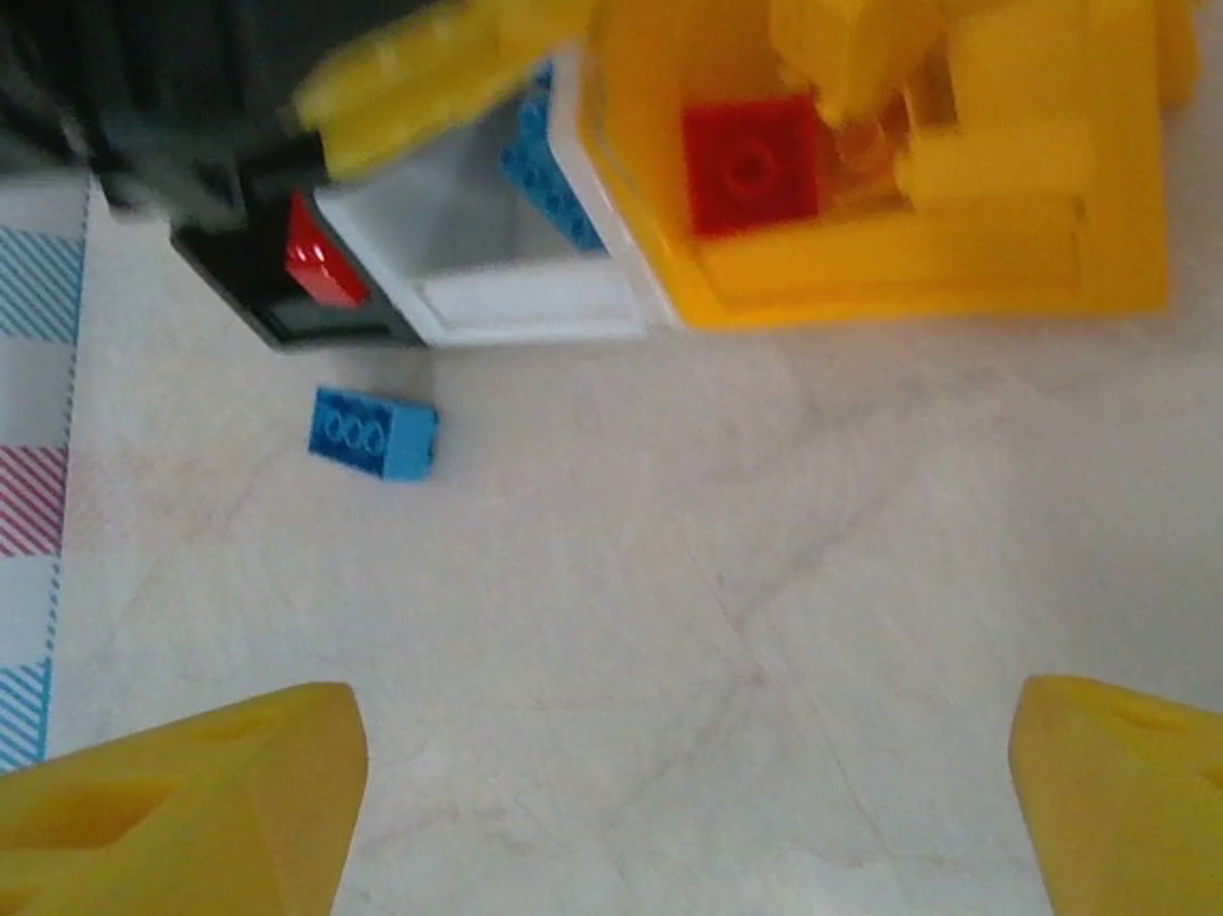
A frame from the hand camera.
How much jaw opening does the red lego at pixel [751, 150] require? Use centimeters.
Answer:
Approximately 3.3 cm.
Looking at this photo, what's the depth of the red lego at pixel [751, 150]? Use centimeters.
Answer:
Approximately 21.3 cm.
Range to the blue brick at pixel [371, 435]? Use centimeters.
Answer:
I'd say 35.1 cm.
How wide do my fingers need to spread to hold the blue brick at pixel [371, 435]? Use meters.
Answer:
Maybe 0.034 m.
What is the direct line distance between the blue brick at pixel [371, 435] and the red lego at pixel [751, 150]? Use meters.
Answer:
0.215 m or so.
